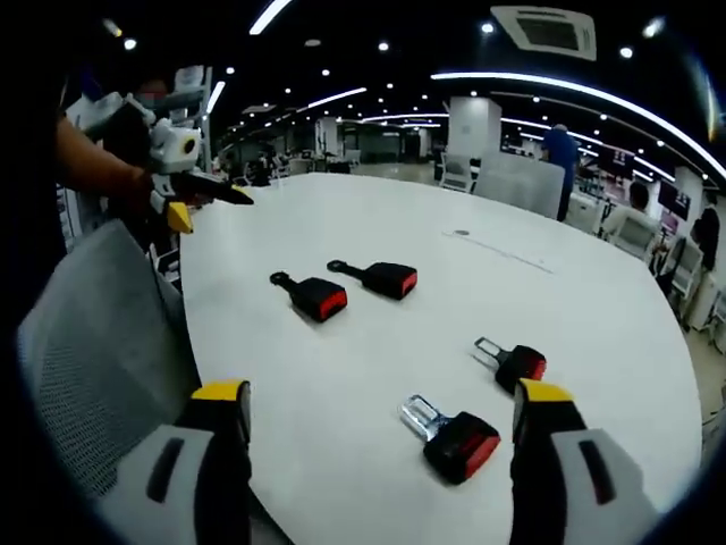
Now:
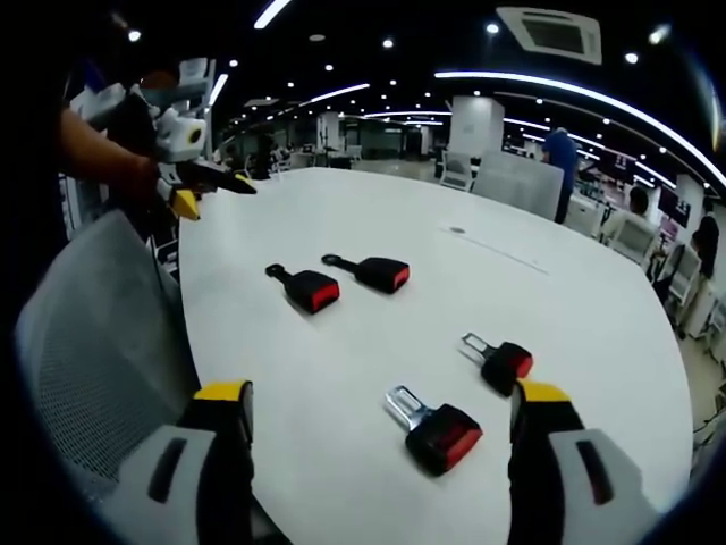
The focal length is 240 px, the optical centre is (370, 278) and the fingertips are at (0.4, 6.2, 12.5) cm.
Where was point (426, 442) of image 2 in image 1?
[443, 452]
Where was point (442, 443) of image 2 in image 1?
[461, 452]
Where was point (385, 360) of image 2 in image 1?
[396, 368]
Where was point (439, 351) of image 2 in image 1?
[451, 357]
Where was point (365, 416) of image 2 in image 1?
[377, 425]
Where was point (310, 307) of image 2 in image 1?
[317, 315]
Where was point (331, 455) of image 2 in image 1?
[344, 466]
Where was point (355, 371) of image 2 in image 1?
[366, 381]
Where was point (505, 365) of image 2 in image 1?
[519, 368]
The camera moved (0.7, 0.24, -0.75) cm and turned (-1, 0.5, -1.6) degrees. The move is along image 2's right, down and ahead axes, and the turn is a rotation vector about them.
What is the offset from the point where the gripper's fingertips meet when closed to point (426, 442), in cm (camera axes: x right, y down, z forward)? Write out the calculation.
Same point in image 1: (443, 452)
Lens distortion: too large to triangulate
Estimated depth ≈ 14.0 cm
Right of the camera ≈ 4.0 cm
Down from the camera ≈ 11.9 cm
Offset = (right, down, depth) − fingertips = (4.0, 11.9, 14.0) − (0.4, 6.2, 12.5) = (3.6, 5.7, 1.5) cm
Would the fingertips close on that exact spot? no
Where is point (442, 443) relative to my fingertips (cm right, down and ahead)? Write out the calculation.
Same point in image 1: (461, 452)
Lens distortion: too large to triangulate
Estimated depth ≈ 13.6 cm
Right of the camera ≈ 5.2 cm
Down from the camera ≈ 11.8 cm
Offset = (right, down, depth) − fingertips = (5.2, 11.8, 13.6) − (0.4, 6.2, 12.5) = (4.8, 5.6, 1.1) cm
Would the fingertips close on that exact spot? no
